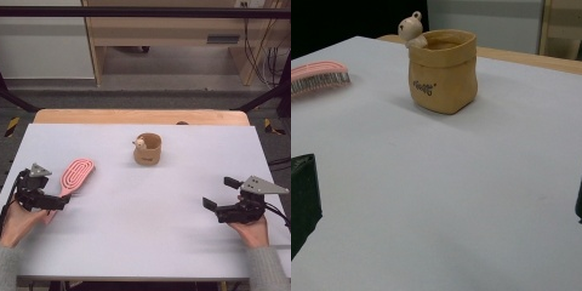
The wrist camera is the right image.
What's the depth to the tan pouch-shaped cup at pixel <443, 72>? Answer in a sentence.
Measured from the camera, the tan pouch-shaped cup at pixel <443, 72> is 0.278 meters away.
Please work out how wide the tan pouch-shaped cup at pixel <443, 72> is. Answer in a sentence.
The real-world width of the tan pouch-shaped cup at pixel <443, 72> is close to 0.077 meters.
